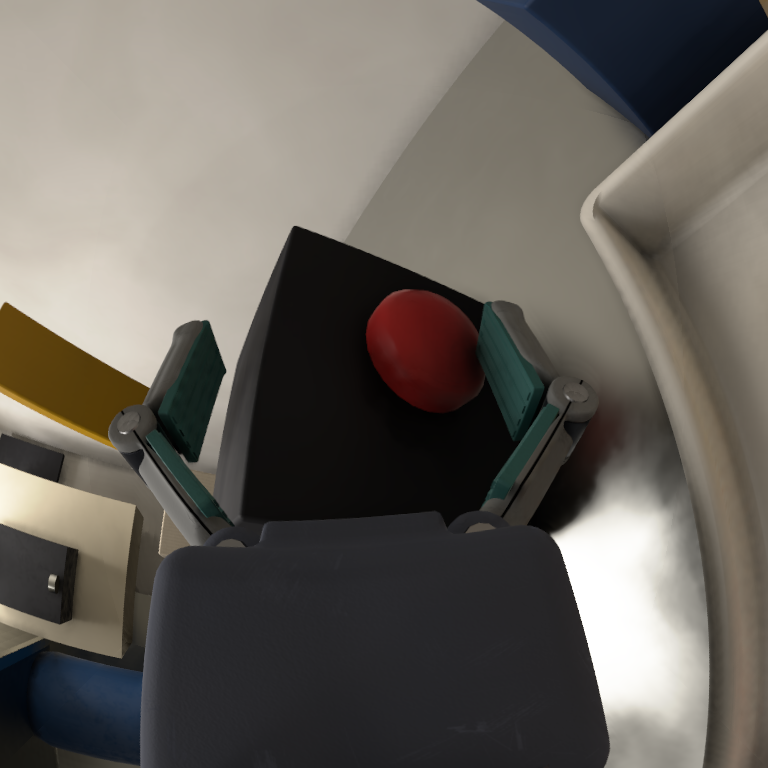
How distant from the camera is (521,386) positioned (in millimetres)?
104

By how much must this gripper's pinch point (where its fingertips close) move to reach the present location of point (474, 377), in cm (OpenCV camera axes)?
(4.7, 1.5, 0.5)

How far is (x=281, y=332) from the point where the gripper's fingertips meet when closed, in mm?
28

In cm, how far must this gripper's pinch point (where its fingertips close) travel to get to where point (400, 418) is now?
4.1

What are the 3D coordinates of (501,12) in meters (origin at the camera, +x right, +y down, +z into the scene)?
(0.061, -0.192, 0.124)

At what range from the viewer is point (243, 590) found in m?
0.05

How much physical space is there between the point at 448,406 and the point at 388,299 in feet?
0.15

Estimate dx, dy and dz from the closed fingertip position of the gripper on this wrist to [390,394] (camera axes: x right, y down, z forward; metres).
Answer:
(0.016, 0.022, 0.020)

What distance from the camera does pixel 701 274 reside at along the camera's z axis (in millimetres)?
104

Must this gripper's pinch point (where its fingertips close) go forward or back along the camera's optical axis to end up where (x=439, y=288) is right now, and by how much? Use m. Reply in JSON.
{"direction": "forward", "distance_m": 0.074}

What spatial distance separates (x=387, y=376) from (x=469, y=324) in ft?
0.14

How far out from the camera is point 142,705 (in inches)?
1.34

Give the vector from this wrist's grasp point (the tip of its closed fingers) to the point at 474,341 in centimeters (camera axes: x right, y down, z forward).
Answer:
(4.8, 0.1, 1.2)

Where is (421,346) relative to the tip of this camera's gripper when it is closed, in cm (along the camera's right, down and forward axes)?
(2.6, 0.5, -0.4)

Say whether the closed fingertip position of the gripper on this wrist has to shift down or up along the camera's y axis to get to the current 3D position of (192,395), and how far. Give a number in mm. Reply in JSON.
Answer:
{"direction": "down", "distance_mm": 21}

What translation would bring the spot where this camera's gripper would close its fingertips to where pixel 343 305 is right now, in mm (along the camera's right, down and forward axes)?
(-5, -17, 30)

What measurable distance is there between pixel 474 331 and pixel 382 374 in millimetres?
45

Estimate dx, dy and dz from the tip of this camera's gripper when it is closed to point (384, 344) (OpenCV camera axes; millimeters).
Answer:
(13, 4, -4)

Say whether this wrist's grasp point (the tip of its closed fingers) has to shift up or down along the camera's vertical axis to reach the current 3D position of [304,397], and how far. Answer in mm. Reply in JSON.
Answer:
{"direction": "down", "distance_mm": 23}

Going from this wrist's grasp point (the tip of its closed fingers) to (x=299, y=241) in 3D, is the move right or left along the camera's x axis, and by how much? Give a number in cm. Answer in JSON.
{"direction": "left", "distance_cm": 2.7}
